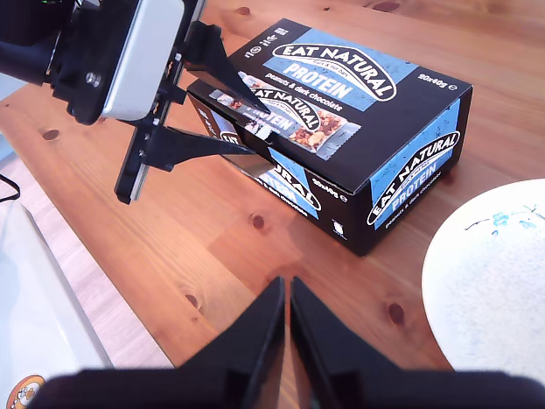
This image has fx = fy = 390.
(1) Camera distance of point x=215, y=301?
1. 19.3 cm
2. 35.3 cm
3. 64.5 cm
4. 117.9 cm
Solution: 2.
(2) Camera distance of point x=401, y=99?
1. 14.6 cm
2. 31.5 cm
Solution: 2.
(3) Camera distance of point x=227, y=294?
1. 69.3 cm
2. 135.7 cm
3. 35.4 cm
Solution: 3.
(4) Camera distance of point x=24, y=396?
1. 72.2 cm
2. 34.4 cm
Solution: 2.
